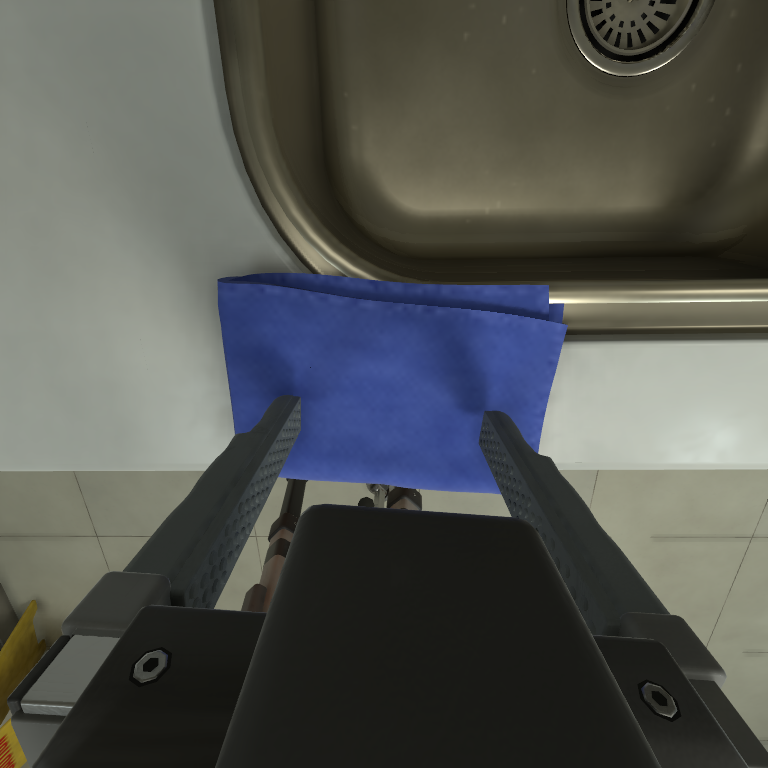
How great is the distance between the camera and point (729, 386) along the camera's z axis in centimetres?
19.0

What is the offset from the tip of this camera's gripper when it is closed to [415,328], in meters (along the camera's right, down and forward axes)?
(0.011, -0.041, 0.000)

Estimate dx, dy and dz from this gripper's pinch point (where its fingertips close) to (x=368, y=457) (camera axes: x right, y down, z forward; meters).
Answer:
(-0.011, 0.021, 0.021)

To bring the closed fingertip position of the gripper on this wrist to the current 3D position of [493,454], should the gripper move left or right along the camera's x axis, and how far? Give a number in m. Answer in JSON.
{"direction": "right", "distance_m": 0.040}

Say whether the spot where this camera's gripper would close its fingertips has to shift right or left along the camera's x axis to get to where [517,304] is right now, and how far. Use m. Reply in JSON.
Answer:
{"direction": "right", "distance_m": 0.058}

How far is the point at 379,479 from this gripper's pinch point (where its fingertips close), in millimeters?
40

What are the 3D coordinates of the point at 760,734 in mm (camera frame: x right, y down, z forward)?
(1750, 1629, 1727)

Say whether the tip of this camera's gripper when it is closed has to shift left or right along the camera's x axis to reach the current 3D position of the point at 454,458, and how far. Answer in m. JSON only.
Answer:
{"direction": "right", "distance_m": 0.033}

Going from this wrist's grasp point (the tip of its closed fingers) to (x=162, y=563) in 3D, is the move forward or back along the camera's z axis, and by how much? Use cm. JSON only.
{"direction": "back", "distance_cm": 9.3}

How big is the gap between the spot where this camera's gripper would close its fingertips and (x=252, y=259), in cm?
9.8

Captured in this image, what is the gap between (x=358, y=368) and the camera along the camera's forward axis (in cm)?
17.6

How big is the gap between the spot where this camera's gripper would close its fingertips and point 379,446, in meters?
0.027

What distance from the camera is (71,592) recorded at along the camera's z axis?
4.885 ft

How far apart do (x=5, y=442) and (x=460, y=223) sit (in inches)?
13.23

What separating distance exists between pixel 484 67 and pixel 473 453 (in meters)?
0.280

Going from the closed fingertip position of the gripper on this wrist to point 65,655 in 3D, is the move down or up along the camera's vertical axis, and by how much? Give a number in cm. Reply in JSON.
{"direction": "down", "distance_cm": 2.5}

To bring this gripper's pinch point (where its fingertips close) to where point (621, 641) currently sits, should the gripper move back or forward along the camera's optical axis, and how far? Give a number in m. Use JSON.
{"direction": "back", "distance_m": 0.111}

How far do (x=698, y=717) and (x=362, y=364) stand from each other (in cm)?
14.7

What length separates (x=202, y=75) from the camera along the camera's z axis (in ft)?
0.487

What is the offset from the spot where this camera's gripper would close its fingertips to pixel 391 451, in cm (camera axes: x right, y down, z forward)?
(0.0, 1.8, 2.1)
